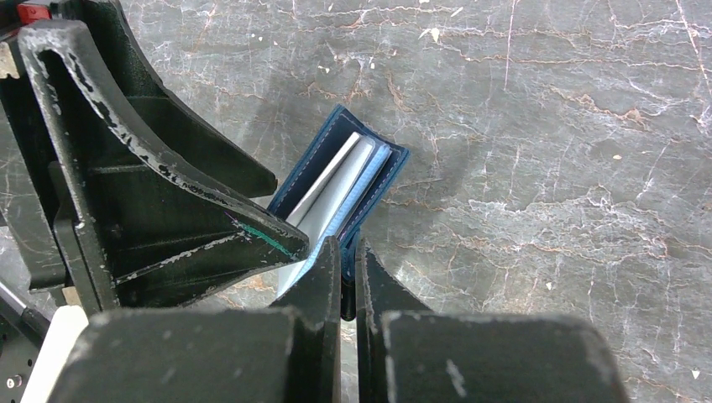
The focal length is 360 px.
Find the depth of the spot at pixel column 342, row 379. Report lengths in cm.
around 8.8 cm

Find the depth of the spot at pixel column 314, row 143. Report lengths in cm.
around 17.0 cm

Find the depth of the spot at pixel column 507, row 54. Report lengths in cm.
around 20.6 cm

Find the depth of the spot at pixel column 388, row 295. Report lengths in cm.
around 8.6 cm

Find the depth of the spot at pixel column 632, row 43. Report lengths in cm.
around 18.7 cm

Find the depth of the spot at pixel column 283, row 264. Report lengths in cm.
around 16.5 cm

